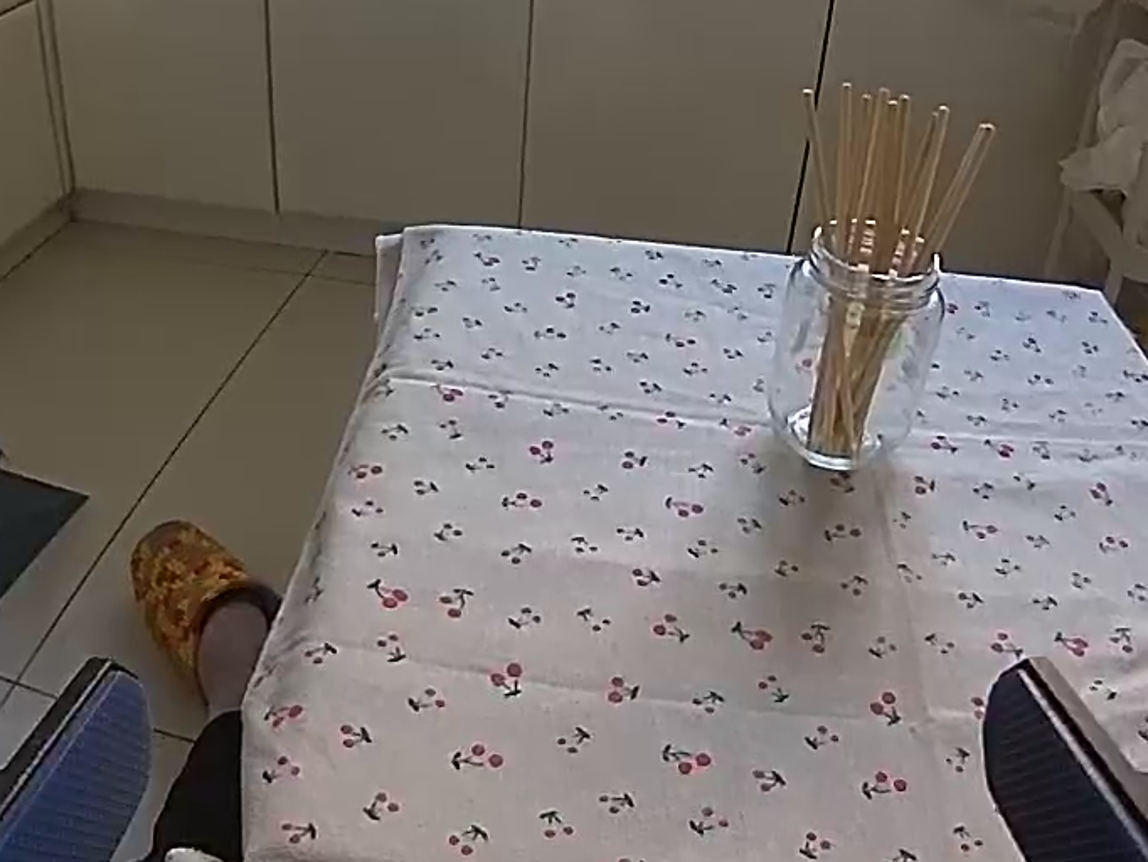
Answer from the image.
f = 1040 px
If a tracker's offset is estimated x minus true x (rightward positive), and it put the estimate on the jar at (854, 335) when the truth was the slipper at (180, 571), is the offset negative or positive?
positive
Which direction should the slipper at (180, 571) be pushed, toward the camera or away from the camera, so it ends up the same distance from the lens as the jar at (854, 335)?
toward the camera
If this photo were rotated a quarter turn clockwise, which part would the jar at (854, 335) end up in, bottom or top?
bottom
